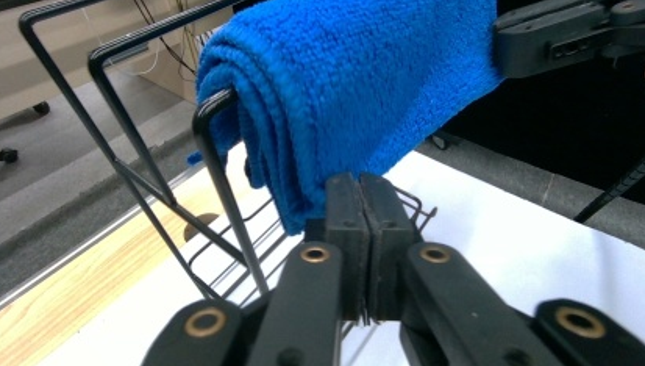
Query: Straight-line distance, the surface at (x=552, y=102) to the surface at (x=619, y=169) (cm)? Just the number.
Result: 30.1
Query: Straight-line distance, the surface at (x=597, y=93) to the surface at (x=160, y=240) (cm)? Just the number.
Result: 112.3
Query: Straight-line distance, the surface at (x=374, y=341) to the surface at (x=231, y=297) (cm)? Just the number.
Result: 13.7
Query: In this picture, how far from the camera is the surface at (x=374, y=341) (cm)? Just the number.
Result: 29.6
